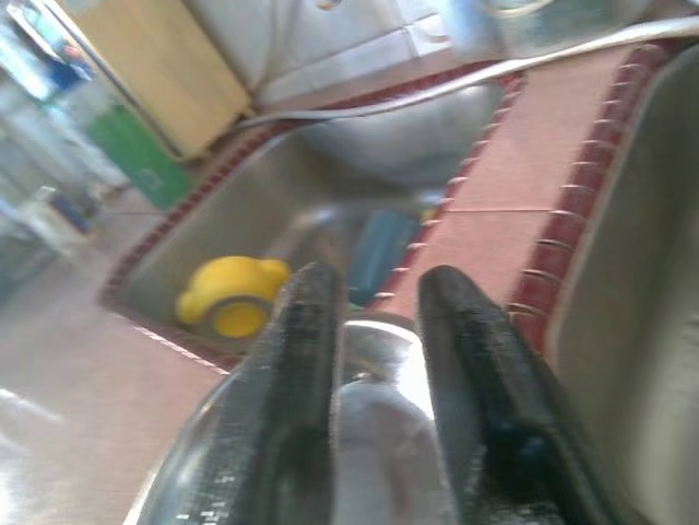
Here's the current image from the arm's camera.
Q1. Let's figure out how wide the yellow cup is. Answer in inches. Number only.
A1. 4.1

